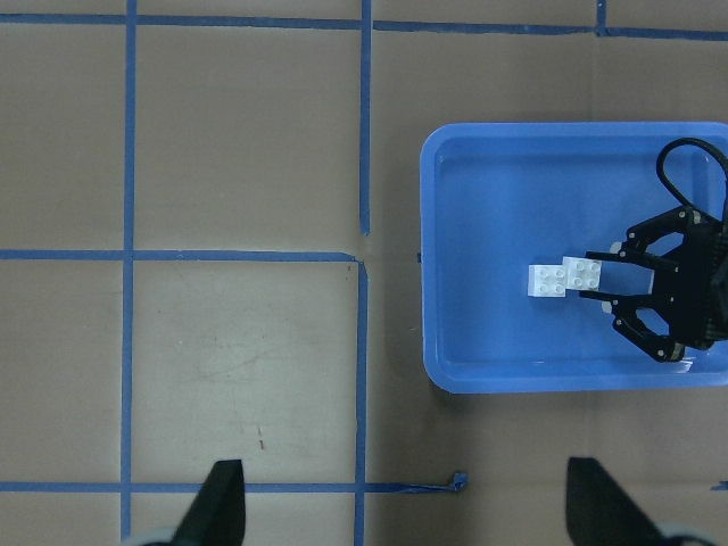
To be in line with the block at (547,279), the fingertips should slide 169 millimeters right.
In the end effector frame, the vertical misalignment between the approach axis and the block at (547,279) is 14 millimeters up.
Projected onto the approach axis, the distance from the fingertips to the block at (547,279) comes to 373 millimeters.
